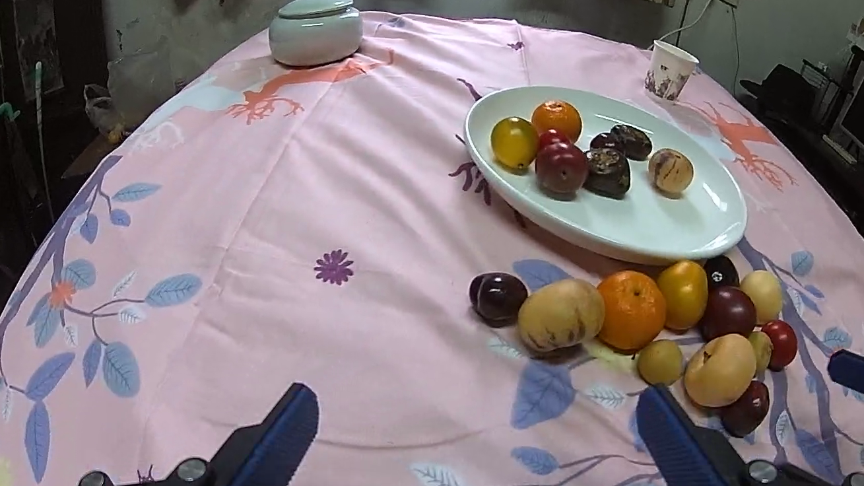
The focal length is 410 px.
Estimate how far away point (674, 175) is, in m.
0.312
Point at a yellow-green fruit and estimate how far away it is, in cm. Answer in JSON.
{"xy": [661, 363], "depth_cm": 19.7}
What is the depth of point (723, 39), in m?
1.043
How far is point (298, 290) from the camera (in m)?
0.222
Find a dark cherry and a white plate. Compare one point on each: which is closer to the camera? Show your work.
Dark cherry: at (496, 294), depth ≈ 21.2 cm
White plate: at (649, 226), depth ≈ 29.6 cm
Comparison: 21.2 < 29.6
Closer: dark cherry
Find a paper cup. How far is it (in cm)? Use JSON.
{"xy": [672, 68], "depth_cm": 46.9}
